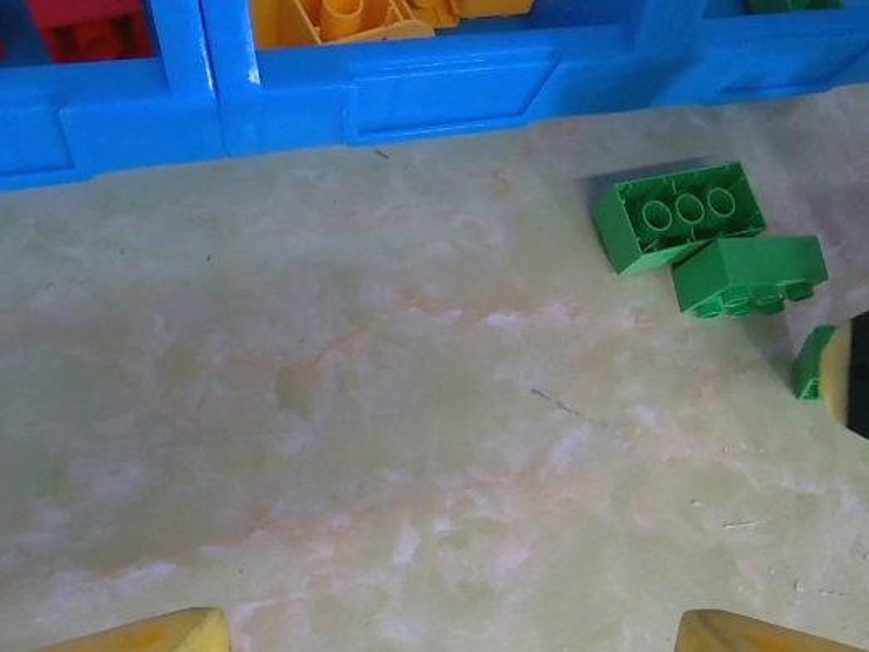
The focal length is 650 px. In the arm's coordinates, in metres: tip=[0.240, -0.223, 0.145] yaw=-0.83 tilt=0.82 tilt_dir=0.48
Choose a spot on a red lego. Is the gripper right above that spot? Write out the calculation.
Red lego: pixel (77, 29)
Where the gripper would land: (348, 588)
Gap right in the picture ≈ -0.102 m
Gap up in the picture ≈ 0.175 m
Picture right, in the arm's axes = (cos(yaw), sin(yaw)) = (cos(-0.83), sin(-0.83)) = (0.675, -0.738)
Picture up, in the arm's axes = (-sin(yaw), cos(yaw)) = (0.738, 0.675)
Move = gap right * picture right + gap up * picture up = -0.102 * (0.675, -0.738) + 0.175 * (0.738, 0.675) = (0.060, 0.193) m
New position = tip + move = (0.240, -0.223) + (0.060, 0.193) = (0.300, -0.030) m
Length of the move = sqrt(0.060^2 + 0.193^2) = 0.202 m
Lined up (within 0.02 m)? 0.202 >= 0.02, so no
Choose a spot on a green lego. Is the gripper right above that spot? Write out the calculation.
Green lego: pixel (652, 219)
Where the gripper would land: (348, 588)
Gap right in the picture ≈ 0.113 m
Gap up in the picture ≈ 0.144 m
Picture right, in the arm's axes = (cos(yaw), sin(yaw)) = (cos(-0.83), sin(-0.83)) = (0.675, -0.738)
Picture up, in the arm's axes = (-sin(yaw), cos(yaw)) = (0.738, 0.675)
Move = gap right * picture right + gap up * picture up = 0.113 * (0.675, -0.738) + 0.144 * (0.738, 0.675) = (0.183, 0.014) m
New position = tip + move = (0.240, -0.223) + (0.183, 0.014) = (0.423, -0.209) m
Length of the move = sqrt(0.183^2 + 0.014^2) = 0.184 m
Lined up (within 0.02 m)? 0.184 >= 0.02, so no
